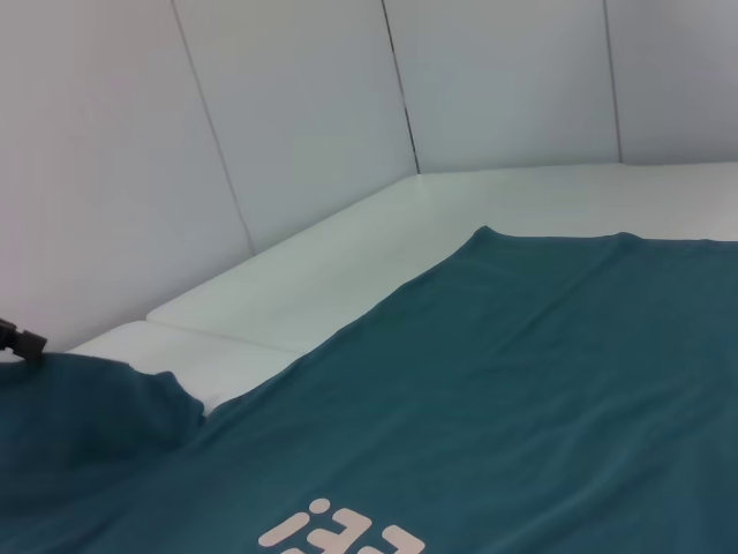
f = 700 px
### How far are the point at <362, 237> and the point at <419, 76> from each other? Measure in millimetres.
Roughly 346 millimetres in a straight line.

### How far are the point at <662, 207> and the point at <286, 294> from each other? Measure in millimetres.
Roughly 456 millimetres in a straight line.

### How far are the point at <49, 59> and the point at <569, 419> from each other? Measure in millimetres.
Roughly 731 millimetres in a straight line.

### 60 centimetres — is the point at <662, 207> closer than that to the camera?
no

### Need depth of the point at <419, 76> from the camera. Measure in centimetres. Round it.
It's 119 centimetres away.

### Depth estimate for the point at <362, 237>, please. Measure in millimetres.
Depth: 1016 millimetres.

